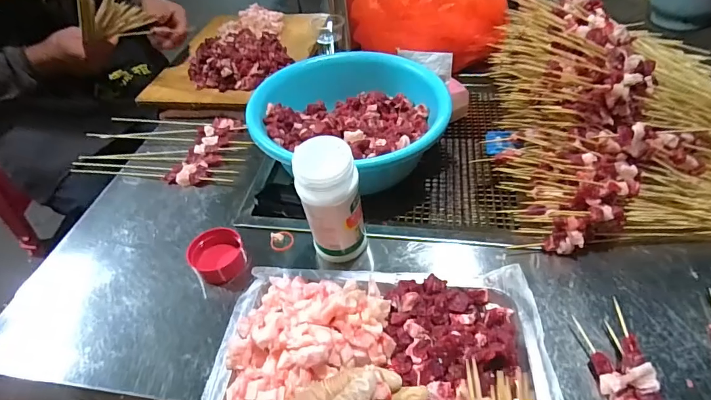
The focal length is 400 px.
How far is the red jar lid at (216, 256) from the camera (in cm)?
50.0
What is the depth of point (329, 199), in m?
0.417
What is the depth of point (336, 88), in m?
0.566
